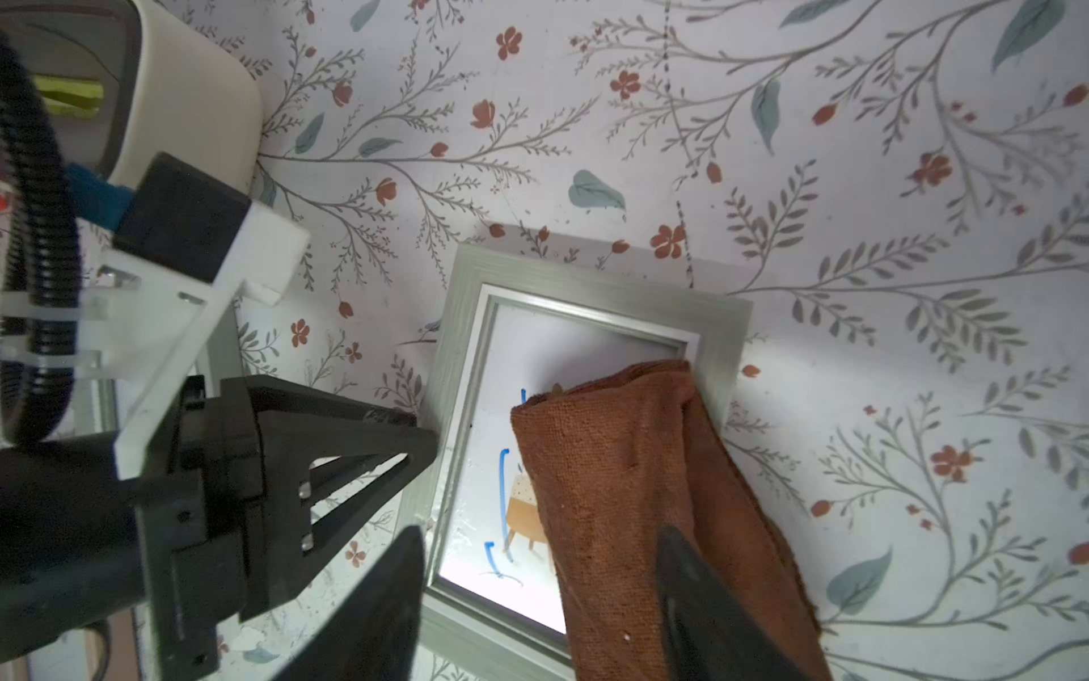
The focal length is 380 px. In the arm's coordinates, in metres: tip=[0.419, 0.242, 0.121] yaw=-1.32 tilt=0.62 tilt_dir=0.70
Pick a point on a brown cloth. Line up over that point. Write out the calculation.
Brown cloth: pixel (629, 466)
Going straight down, the gripper lands at: (590, 476)
Offset right in the image ≈ 0.017 m
Offset up in the image ≈ 0.004 m
Image right, in the arm's axes = (cos(yaw), sin(yaw)) = (cos(-1.32), sin(-1.32)) = (0.248, -0.969)
Image up, in the arm's axes = (-sin(yaw), cos(yaw)) = (0.969, 0.248)
Move = offset right · image right + offset up · image up = 0.017 · (0.248, -0.969) + 0.004 · (0.969, 0.248) = (0.008, -0.015) m
Goal = tip + move = (0.419, 0.242) + (0.008, -0.015) = (0.427, 0.227) m
Distance to move = √(0.008² + (-0.015)²) = 0.017 m
Lined up before the move (within 0.02 m)? 0.017 < 0.02, so yes
